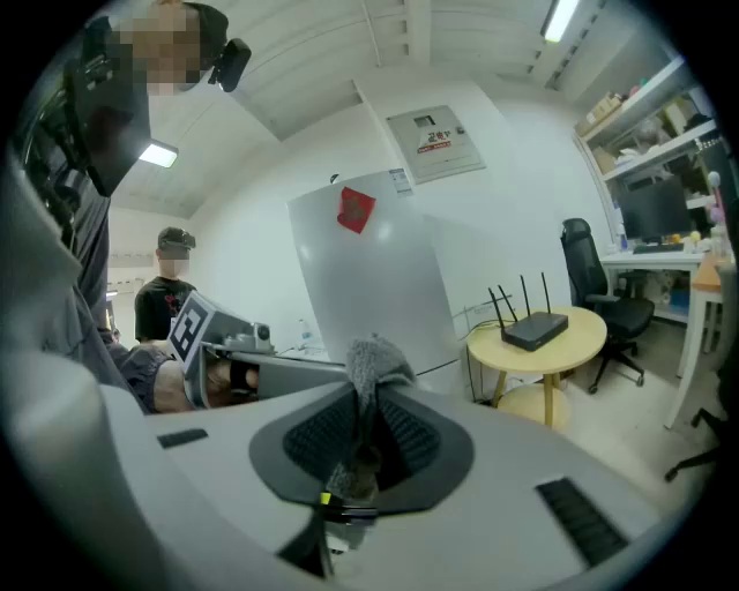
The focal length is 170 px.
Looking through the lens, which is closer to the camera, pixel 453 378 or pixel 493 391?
pixel 453 378

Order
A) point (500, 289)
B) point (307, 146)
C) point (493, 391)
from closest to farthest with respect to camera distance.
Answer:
1. point (500, 289)
2. point (493, 391)
3. point (307, 146)

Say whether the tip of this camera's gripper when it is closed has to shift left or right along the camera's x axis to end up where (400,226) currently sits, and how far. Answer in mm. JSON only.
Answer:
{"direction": "right", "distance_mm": 125}

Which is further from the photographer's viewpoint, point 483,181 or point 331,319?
point 483,181

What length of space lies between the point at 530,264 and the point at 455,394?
0.90m

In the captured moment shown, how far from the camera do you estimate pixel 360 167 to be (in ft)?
3.99

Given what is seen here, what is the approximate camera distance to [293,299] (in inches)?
54.51

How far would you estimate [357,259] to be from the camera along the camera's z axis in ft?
2.16

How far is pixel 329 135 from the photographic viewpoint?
1249 millimetres

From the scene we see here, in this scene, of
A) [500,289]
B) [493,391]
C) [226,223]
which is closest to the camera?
[500,289]

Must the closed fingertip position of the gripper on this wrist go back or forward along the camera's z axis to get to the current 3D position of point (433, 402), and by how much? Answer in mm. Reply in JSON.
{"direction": "back", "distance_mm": 34}

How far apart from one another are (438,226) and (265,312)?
61.55 inches

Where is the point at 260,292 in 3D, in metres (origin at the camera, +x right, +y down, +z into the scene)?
(-1.010, 0.002, 1.453)

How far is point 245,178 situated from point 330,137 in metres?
1.02

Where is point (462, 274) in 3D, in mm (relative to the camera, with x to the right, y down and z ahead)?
(541, -107, 948)

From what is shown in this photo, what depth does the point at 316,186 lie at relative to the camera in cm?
129.6

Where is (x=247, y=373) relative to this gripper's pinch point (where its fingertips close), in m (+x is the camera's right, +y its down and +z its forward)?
(-0.099, 0.017, 0.018)

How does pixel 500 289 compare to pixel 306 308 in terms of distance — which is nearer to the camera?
pixel 500 289

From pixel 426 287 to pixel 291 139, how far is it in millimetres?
1948

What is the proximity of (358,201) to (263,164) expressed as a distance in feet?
5.26

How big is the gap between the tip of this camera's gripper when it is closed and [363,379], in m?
0.009

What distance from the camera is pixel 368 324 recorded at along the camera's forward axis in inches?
26.34

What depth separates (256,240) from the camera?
143.0cm

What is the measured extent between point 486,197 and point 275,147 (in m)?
2.00

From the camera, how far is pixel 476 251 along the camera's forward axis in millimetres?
922

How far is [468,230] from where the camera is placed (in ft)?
3.02

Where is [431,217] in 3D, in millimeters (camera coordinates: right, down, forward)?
(363, -444, 956)
